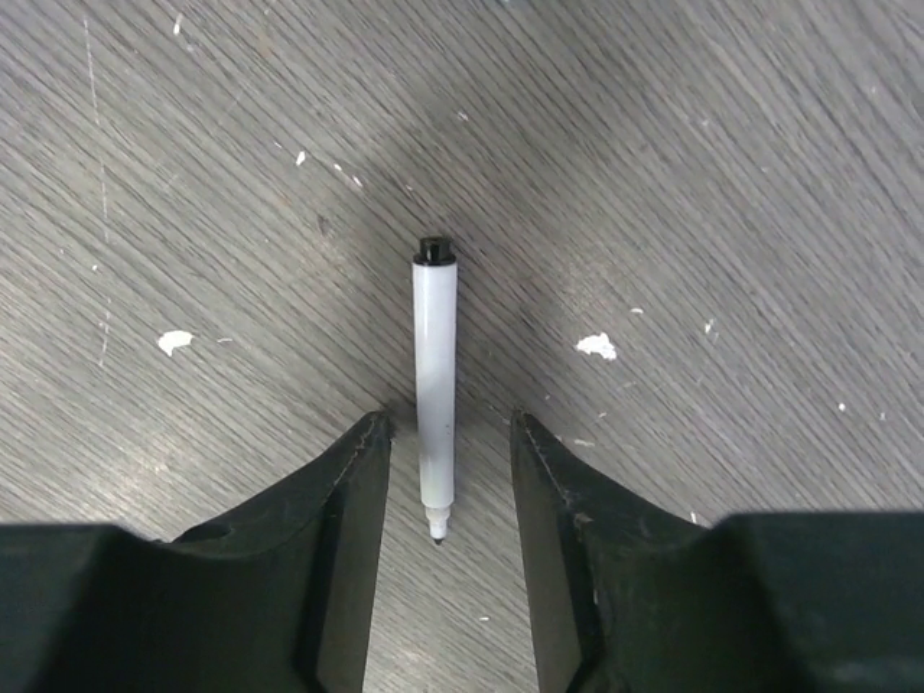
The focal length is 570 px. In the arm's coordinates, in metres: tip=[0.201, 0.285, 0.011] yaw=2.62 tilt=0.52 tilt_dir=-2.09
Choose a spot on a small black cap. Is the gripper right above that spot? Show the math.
Small black cap: pixel (435, 253)
Where the gripper would land: (446, 421)
Gap right in the image ≈ -0.002 m
Gap up in the image ≈ 0.045 m
Image right, in the arm's axes = (cos(yaw), sin(yaw)) = (cos(2.62), sin(2.62)) = (-0.867, 0.498)
Image up, in the arm's axes = (-sin(yaw), cos(yaw)) = (-0.498, -0.867)
Move = gap right × image right + gap up × image up = -0.002 × (-0.867, 0.498) + 0.045 × (-0.498, -0.867) = (-0.021, -0.040) m
Goal = tip + move = (0.201, 0.285) + (-0.021, -0.040) = (0.180, 0.245) m
Distance to move = √((-0.021)² + (-0.040)²) = 0.045 m
Lined up (within 0.02 m)? 0.045 ≥ 0.02, so no
